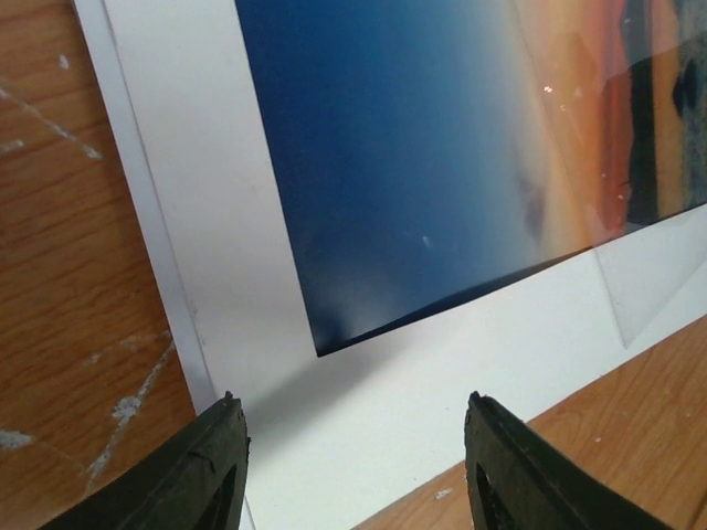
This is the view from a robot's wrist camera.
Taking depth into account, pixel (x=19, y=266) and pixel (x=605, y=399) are 20.2cm apart.
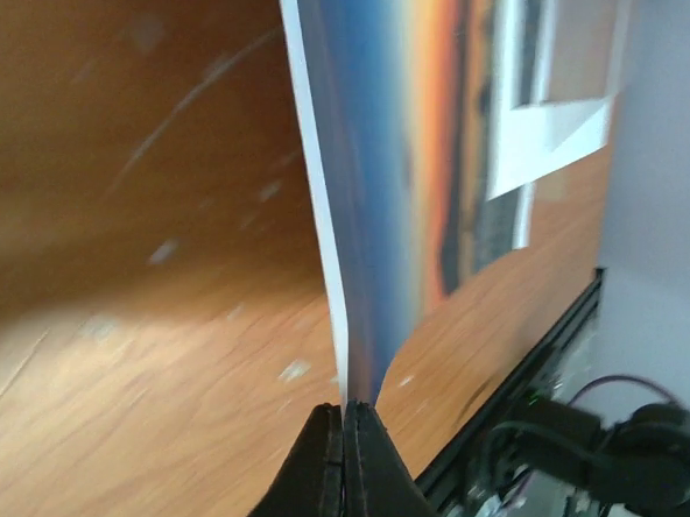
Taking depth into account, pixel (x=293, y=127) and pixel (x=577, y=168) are 36.7cm apart.
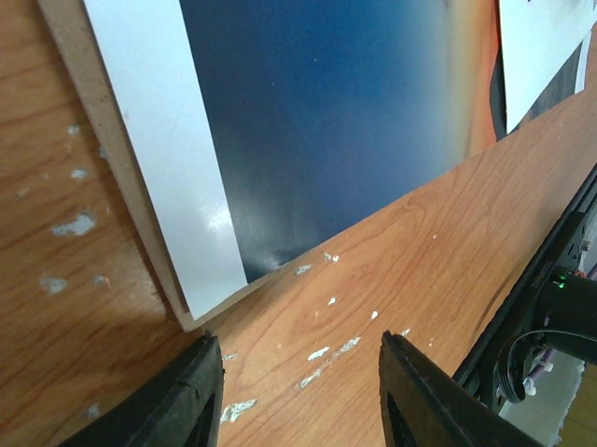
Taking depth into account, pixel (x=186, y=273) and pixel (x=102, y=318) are 1.9cm apart.
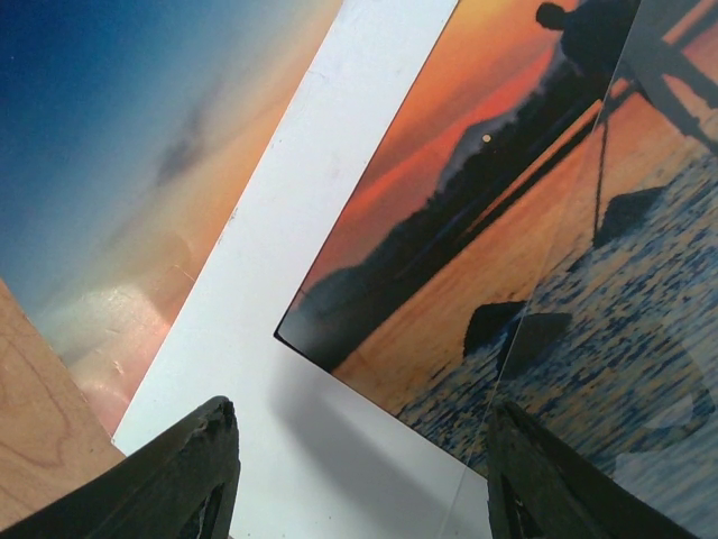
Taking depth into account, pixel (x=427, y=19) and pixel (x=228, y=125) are 5.7cm apart.
